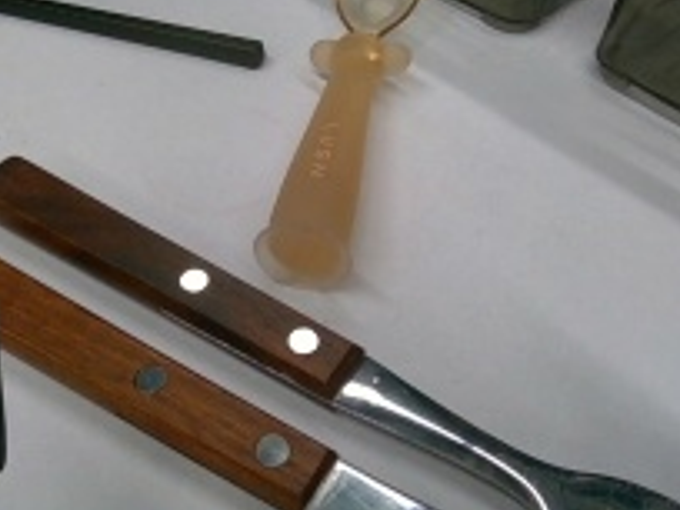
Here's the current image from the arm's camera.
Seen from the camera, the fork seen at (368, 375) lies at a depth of 0.140 metres.
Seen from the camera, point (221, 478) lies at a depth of 0.131 metres.
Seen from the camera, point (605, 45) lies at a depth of 0.203 metres.
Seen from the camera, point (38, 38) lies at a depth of 0.212 metres.
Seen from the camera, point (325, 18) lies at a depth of 0.223 metres.
